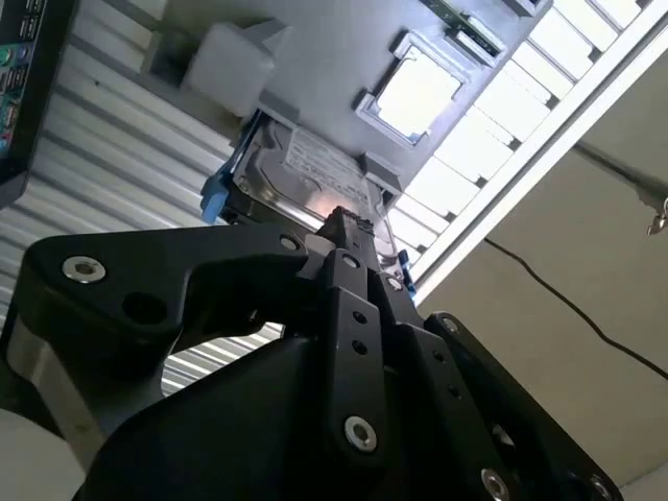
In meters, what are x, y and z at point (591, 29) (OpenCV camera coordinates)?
(0.183, -0.160, 0.291)

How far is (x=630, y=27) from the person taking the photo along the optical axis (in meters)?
0.290

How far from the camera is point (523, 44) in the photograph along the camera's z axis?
0.967ft

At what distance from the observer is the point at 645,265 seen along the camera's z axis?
36.45 inches

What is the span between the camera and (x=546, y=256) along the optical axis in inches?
36.23

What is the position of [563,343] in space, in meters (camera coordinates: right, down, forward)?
(0.623, 0.245, 1.115)

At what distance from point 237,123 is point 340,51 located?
94 millimetres

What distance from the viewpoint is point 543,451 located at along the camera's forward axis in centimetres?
8.2

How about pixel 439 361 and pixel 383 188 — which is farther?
pixel 383 188

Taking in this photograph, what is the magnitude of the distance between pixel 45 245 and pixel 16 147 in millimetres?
312

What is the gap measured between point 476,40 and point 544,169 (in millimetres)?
134

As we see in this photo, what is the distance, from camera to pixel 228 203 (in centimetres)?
19.0

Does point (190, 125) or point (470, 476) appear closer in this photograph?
point (470, 476)

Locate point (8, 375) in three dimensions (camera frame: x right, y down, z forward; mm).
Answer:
(-59, 22, 74)

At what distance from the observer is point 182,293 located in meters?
0.075

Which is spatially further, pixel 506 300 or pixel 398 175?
pixel 506 300

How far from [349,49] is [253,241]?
0.236 meters

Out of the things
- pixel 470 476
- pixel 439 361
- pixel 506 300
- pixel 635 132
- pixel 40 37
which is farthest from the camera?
pixel 506 300

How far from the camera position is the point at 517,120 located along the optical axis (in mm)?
325

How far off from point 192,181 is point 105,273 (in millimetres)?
294

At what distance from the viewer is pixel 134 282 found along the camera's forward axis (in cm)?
7.2

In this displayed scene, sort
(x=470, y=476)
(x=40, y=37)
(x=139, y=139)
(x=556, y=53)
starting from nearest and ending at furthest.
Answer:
(x=470, y=476) < (x=40, y=37) < (x=556, y=53) < (x=139, y=139)

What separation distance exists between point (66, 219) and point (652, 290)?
1.179 m
